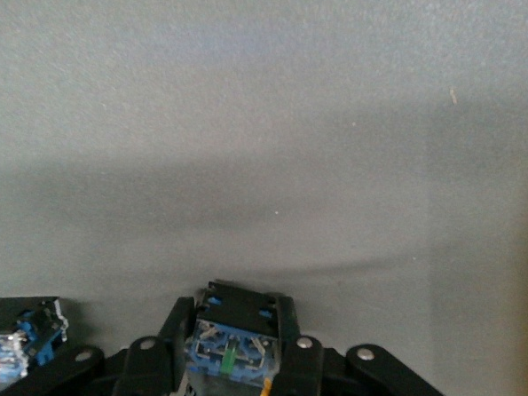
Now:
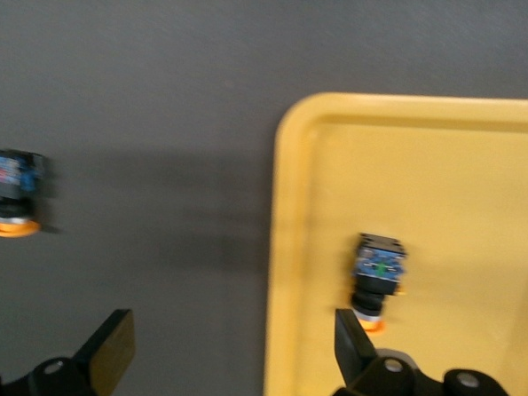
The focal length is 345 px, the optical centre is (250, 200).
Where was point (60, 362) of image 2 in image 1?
on the gripper
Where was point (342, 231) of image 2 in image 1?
out of view
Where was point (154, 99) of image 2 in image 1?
[294, 154]
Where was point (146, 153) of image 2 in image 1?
[283, 260]
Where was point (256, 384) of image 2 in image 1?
out of view
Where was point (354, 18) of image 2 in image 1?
out of view
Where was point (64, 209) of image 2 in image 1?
hidden
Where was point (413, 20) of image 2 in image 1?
out of view
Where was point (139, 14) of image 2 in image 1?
out of view
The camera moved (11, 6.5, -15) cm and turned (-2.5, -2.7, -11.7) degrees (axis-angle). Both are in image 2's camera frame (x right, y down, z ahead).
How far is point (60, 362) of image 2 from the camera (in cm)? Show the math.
In image 1: it moves with the camera, so can't triangulate
Depth ≈ 10.7 cm
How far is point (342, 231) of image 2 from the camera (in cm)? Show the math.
In image 1: out of view, so can't triangulate
Depth ≈ 29.4 cm
